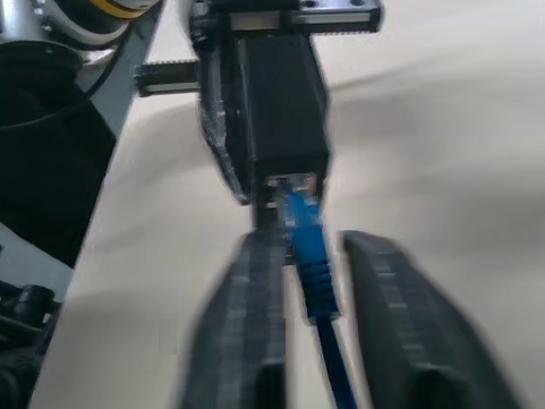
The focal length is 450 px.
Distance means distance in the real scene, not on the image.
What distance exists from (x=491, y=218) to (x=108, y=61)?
291mm

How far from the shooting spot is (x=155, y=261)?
291 mm

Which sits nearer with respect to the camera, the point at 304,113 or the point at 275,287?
the point at 275,287

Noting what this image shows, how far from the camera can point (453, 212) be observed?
0.242 meters

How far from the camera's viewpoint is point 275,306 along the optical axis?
7.0cm

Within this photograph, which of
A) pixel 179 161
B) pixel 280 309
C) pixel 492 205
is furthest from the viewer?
pixel 179 161

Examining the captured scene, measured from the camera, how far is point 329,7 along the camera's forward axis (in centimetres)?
16.1

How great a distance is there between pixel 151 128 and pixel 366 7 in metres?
0.266

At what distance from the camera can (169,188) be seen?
32.9cm

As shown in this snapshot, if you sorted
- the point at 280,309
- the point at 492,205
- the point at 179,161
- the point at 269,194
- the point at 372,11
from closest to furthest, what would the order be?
1. the point at 280,309
2. the point at 269,194
3. the point at 372,11
4. the point at 492,205
5. the point at 179,161

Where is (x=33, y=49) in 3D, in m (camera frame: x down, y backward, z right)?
(-0.098, -0.280, -0.151)

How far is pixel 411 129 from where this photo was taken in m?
0.281

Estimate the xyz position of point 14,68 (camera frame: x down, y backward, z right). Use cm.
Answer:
(-8.9, -28.9, -16.8)

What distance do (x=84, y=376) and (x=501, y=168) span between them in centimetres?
27.1

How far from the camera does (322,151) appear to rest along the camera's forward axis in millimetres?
112

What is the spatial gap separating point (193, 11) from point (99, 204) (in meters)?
0.218

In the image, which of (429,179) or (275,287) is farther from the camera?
(429,179)

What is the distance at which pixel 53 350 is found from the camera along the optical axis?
0.935 ft

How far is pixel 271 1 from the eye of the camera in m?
0.156

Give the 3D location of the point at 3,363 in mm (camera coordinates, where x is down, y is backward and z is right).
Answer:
(106, -302, -179)

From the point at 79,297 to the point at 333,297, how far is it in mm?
254

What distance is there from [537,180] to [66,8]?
291 mm

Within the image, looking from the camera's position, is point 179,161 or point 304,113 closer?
point 304,113
